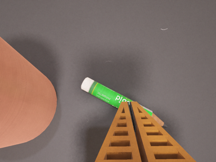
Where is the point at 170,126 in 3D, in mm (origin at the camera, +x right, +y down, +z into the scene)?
(66, 49, 172)

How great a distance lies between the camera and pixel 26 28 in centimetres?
19.7

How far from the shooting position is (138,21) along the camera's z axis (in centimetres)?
20.5

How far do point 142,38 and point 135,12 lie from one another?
38 mm

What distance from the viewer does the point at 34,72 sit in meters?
0.126

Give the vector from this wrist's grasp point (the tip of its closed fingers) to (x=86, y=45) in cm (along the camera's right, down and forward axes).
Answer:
(-4.2, -6.1, 6.3)

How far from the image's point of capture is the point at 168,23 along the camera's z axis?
0.677 ft

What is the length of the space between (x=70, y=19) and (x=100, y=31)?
0.136ft

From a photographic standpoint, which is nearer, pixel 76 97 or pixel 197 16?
pixel 76 97

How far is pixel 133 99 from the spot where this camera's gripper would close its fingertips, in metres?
0.049

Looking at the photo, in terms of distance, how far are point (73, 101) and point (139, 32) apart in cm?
11.6

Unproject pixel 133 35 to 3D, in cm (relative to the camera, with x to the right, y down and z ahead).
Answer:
(3.2, -5.6, 20.0)

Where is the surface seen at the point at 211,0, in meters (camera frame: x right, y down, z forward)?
(0.141, -0.110, 0.219)

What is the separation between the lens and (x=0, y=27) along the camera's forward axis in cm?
19.6

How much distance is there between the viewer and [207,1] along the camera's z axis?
0.714ft

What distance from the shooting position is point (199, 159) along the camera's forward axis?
0.541 ft

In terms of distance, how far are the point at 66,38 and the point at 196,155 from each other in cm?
19.2

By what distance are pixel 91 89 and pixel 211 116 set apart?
13.5 centimetres

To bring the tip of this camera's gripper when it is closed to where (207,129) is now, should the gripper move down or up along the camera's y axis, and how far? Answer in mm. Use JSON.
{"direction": "down", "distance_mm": 34}

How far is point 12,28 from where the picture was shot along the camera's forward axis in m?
0.196

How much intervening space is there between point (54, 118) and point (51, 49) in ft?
0.264

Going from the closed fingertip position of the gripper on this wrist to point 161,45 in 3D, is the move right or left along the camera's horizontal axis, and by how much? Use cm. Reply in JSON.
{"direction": "right", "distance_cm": 4.8}

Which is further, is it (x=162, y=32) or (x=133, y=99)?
(x=162, y=32)

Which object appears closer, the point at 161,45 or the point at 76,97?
the point at 76,97

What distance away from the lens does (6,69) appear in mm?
83
